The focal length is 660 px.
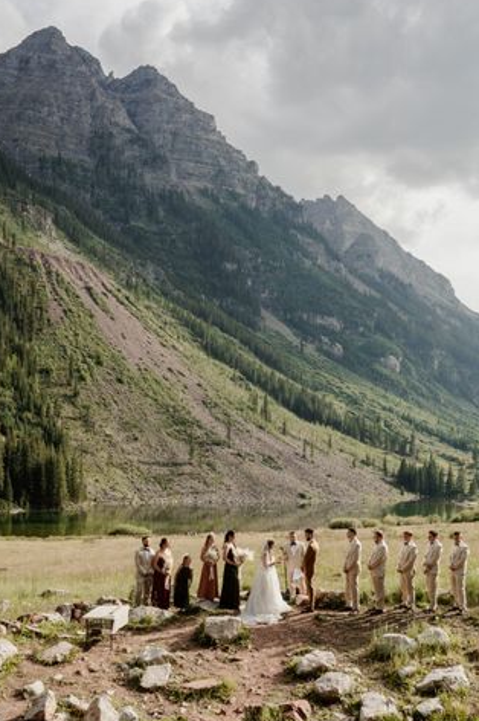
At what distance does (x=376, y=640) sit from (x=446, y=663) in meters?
1.93

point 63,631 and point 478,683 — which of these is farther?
point 63,631

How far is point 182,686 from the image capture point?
44.3 feet

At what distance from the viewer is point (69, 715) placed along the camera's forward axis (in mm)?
12216

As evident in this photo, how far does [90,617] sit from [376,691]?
7.51m

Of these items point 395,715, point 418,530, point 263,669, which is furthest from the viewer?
point 418,530

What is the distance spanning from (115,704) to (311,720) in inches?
154

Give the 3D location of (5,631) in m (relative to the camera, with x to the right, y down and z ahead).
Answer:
(-5.72, 6.66, 16.01)

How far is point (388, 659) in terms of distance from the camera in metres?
14.9

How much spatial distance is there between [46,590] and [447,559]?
17408 millimetres

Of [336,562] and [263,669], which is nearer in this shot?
[263,669]

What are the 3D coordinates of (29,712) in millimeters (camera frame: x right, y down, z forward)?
(-3910, 6576, 12026)

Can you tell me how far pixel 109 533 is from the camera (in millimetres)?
76952

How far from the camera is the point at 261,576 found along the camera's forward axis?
19.6m

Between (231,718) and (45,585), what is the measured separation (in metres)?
18.0

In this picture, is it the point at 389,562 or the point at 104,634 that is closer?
the point at 104,634

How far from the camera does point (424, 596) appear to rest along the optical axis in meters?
20.3

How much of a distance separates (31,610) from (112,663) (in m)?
5.54

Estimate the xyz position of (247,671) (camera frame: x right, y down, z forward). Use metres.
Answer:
(0.19, 7.19, 14.68)

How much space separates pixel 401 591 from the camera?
20490 mm

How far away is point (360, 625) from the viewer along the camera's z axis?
1793cm

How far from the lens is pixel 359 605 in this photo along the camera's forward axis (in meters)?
20.0

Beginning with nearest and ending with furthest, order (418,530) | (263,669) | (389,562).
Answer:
1. (263,669)
2. (389,562)
3. (418,530)
